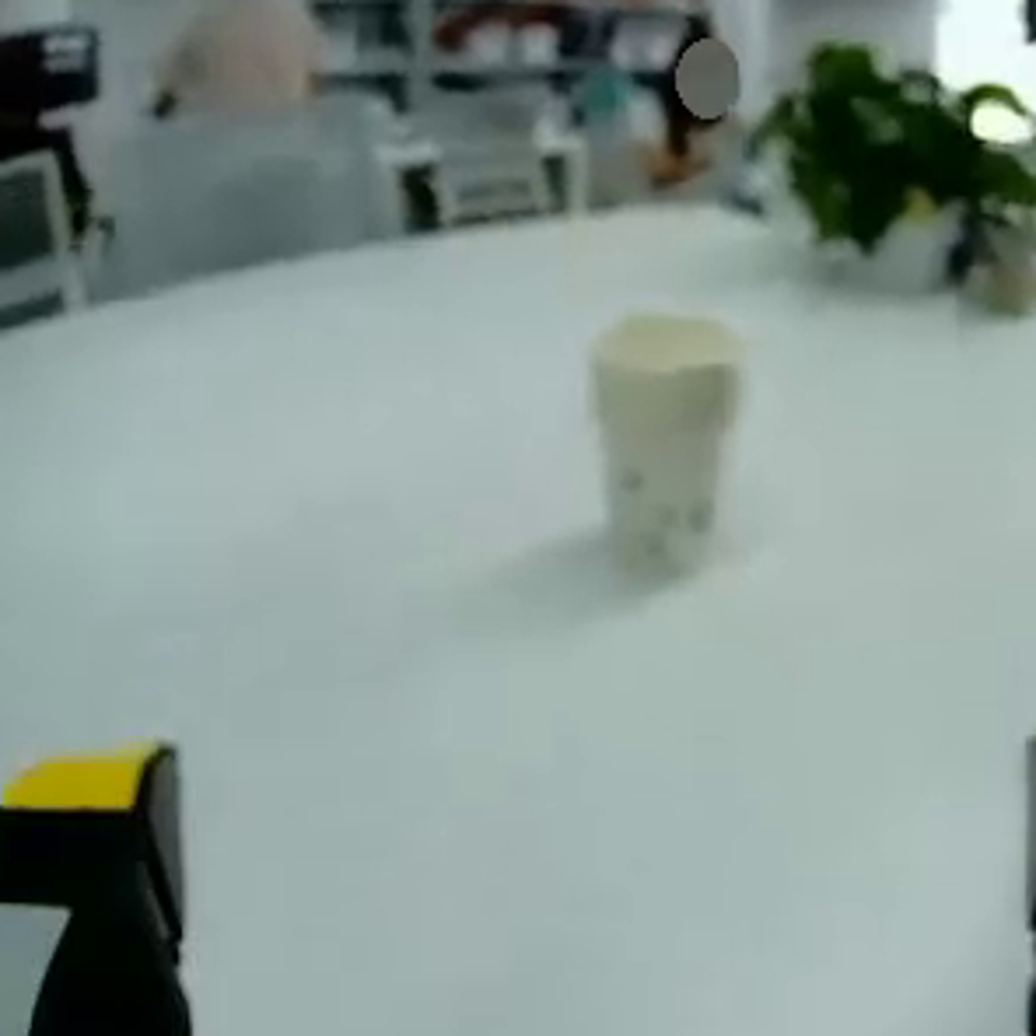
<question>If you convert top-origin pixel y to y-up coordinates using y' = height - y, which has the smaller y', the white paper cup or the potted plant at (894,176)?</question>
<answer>the white paper cup</answer>
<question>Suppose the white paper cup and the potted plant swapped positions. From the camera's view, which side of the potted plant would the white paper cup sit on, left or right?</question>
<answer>right</answer>
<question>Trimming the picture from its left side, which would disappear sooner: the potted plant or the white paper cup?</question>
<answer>the white paper cup</answer>
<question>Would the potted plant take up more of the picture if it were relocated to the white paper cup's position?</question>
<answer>yes</answer>
